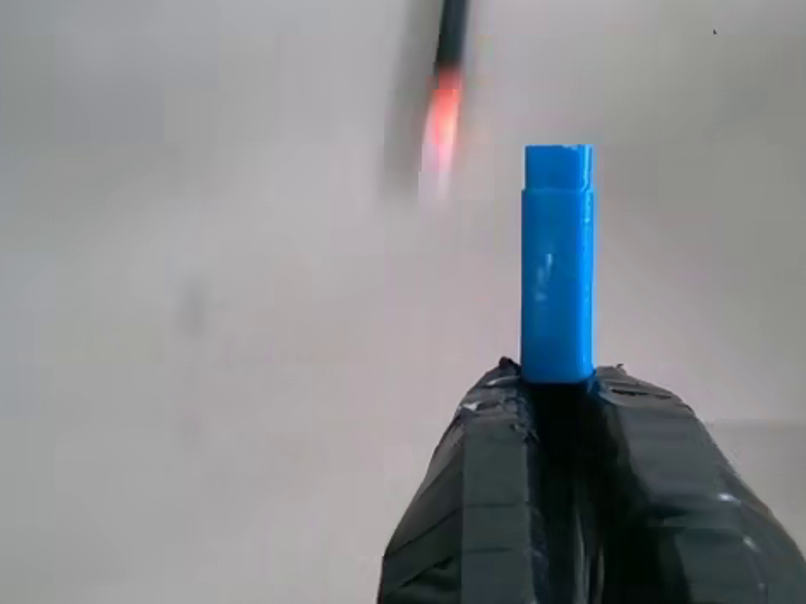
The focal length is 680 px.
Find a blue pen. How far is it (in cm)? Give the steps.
Position in the image: (558, 258)
Edge pixels: (558, 144), (558, 383)
Apparent size = 383 - 144 = 239 px
Actual size ≈ 3.2 cm
Depth = focal length · actual size / apparent size = 680 · 3.2 / 239 = 9.1 cm
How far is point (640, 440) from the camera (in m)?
0.071
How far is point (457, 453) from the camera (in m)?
0.072
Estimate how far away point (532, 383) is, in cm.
9.4
